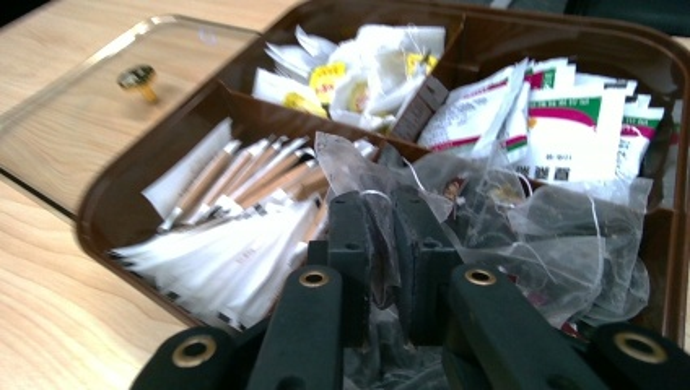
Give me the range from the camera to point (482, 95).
I'd say 0.218 meters.
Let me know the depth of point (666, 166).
Its depth is about 0.160 meters.
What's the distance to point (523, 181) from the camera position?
The camera is 0.161 meters from point (523, 181).
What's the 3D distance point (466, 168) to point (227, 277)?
Best guess: 0.122 meters.
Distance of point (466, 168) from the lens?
Maybe 0.168 meters.
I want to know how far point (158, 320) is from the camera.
I'd estimate 0.203 meters.
